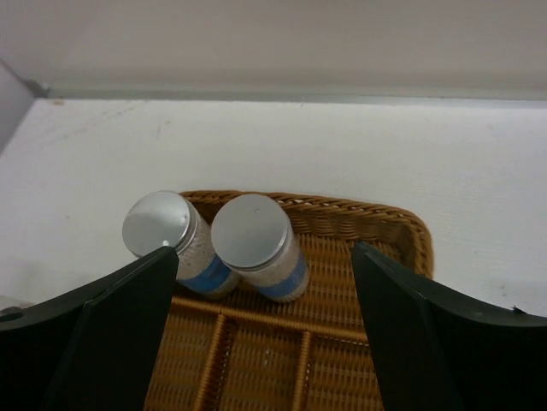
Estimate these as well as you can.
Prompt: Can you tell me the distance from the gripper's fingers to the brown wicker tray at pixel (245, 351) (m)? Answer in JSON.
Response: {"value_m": 0.241}

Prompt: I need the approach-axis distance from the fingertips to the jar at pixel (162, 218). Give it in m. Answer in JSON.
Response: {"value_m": 0.083}

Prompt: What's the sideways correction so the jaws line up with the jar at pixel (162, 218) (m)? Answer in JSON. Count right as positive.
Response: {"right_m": -0.082}

